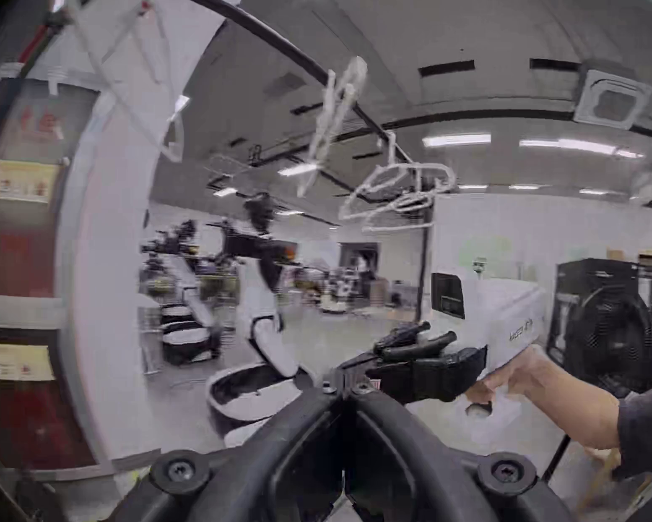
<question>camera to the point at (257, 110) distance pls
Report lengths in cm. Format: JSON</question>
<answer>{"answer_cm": 414.7}</answer>
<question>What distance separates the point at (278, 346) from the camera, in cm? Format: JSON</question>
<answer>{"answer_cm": 143.2}</answer>
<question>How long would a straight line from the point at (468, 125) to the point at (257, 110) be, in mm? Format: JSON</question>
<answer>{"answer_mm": 4033}</answer>
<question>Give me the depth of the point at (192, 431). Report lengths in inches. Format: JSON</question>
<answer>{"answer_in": 46.2}</answer>
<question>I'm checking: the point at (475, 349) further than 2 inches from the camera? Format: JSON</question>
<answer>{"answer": true}</answer>
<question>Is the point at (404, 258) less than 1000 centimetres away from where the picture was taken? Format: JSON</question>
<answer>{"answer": true}</answer>
